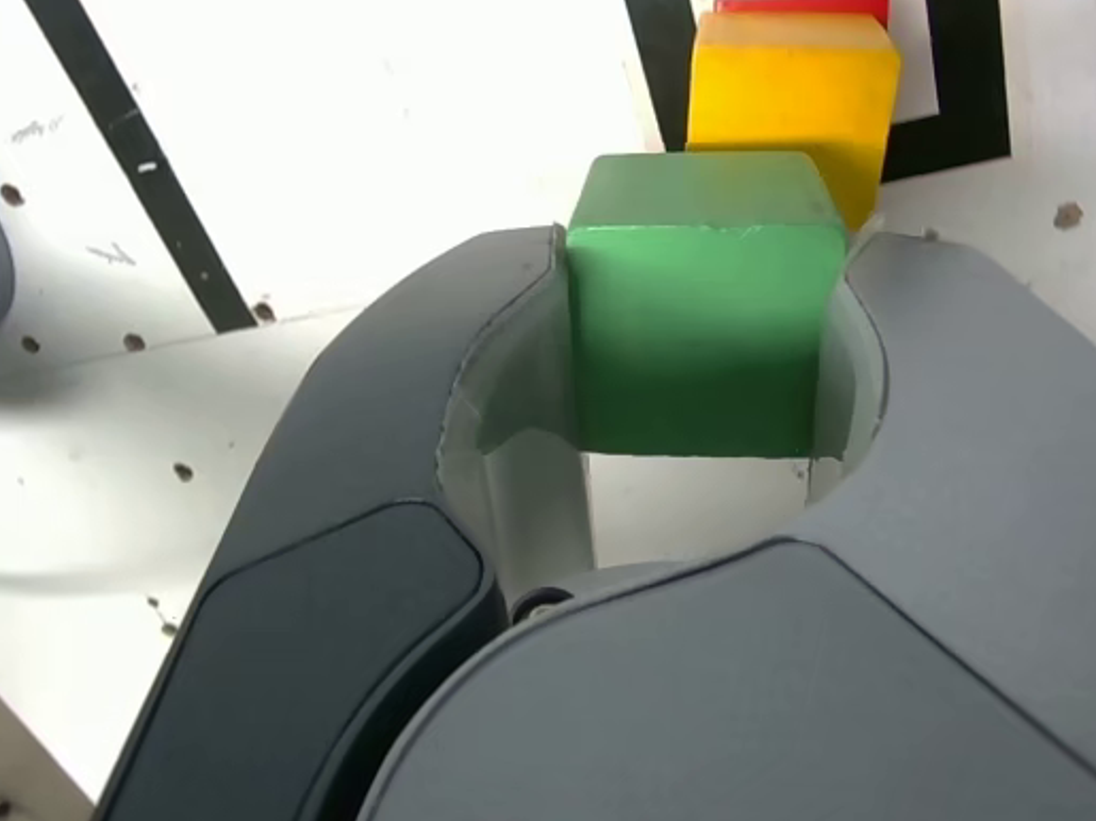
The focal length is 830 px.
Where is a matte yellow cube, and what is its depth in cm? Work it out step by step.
Position in the image: (782, 79)
Opposite edges: (693, 89), (887, 127)
Span in the image = √((887 − 693)² + (127 − 89)²) = 198 px
Physical span ≈ 3.7 cm
Distance = focal length × physical span ÷ span in the image = 830 × 3.7 ÷ 198 = 15.5 cm
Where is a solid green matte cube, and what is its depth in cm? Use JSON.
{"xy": [705, 258], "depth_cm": 11.3}
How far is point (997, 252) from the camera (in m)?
0.254
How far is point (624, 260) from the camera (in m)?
0.115
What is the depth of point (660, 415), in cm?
12.3
